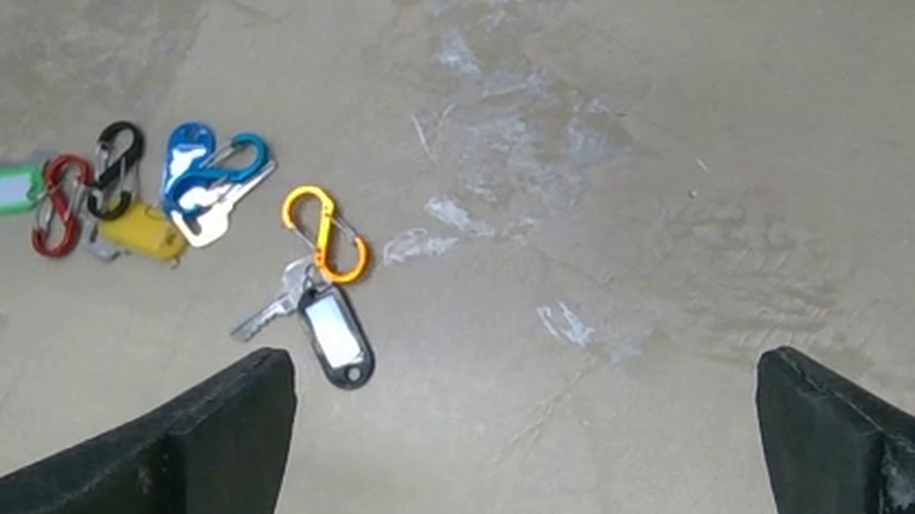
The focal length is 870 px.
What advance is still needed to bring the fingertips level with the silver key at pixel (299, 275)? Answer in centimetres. 15.8
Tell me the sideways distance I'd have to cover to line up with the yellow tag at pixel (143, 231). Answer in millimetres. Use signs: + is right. -180
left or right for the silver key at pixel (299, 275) left
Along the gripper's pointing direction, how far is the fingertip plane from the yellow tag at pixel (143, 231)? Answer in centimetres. 18.6
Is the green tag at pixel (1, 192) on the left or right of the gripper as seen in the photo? left
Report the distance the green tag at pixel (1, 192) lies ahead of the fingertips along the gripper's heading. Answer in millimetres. 220
